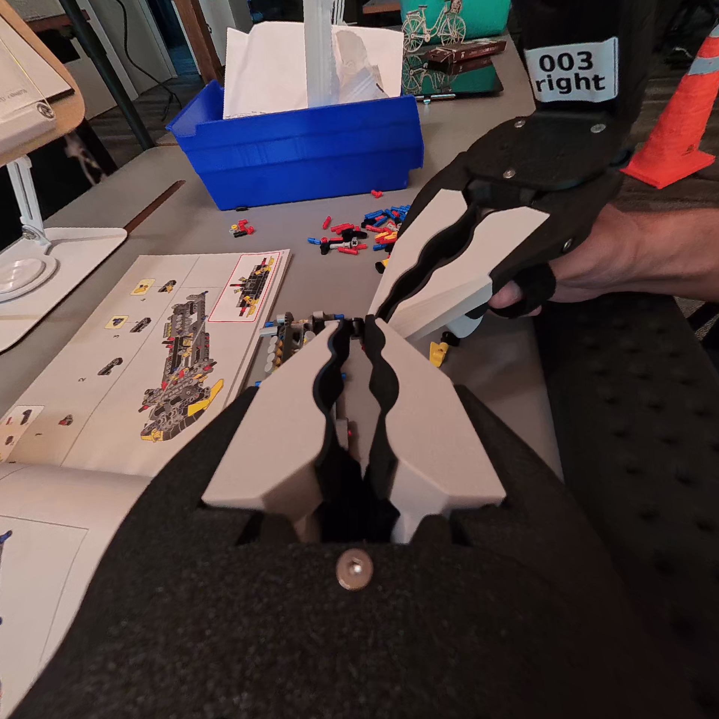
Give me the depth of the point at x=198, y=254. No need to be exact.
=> 36cm.
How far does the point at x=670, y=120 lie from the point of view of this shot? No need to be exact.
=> 144cm.
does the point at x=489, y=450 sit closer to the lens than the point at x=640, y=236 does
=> Yes.
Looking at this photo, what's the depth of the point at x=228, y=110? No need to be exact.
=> 44cm.
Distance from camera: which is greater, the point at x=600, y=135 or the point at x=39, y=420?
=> The point at x=39, y=420.
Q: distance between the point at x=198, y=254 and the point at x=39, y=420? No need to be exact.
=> 22cm.
